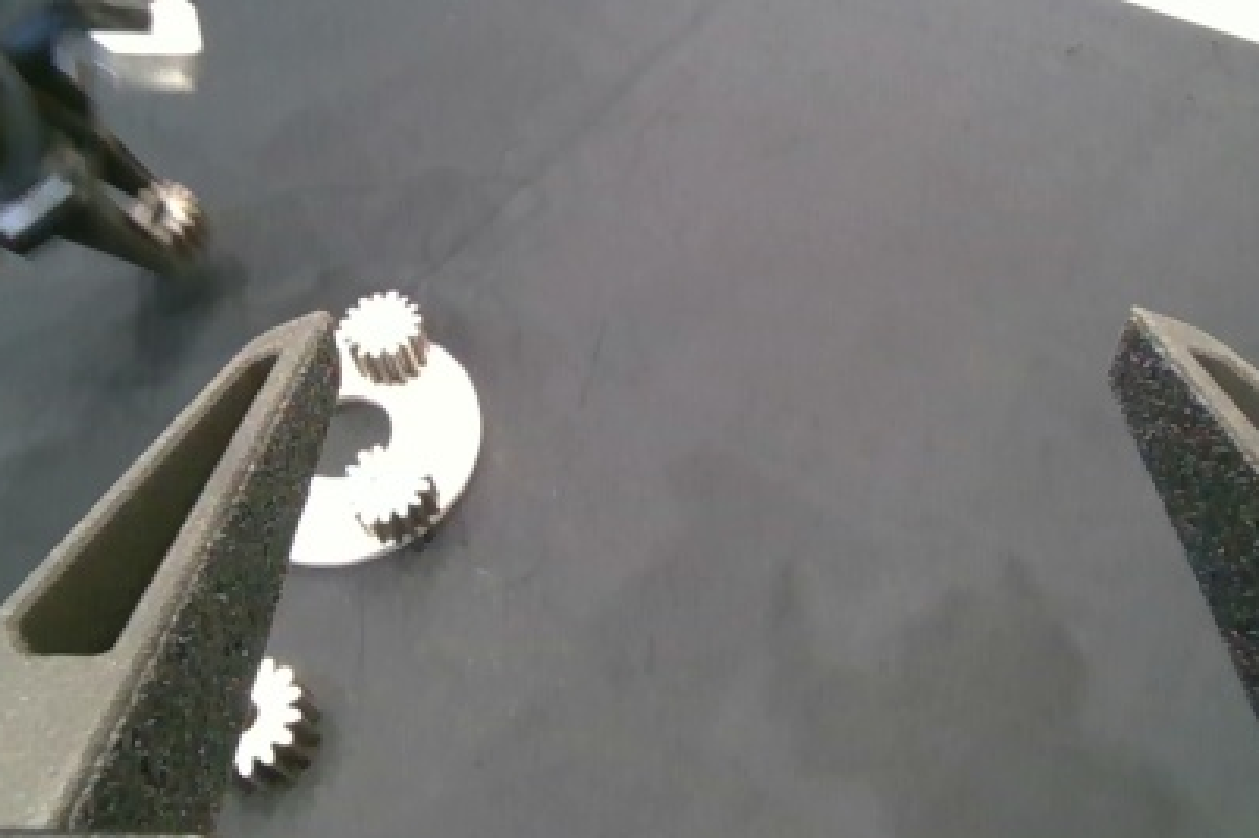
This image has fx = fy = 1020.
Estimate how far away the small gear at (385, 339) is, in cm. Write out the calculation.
Actual size ≈ 5.0 cm
Opposite edges: (365, 298), (407, 382)
Apparent size = √((407 − 365)² + (382 − 298)²) = 94 px
Depth = focal length × actual size / apparent size = 1020 × 5.0 / 94 = 54.3 cm
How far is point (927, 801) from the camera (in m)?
0.419
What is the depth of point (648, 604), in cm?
47.3
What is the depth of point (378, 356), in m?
0.523
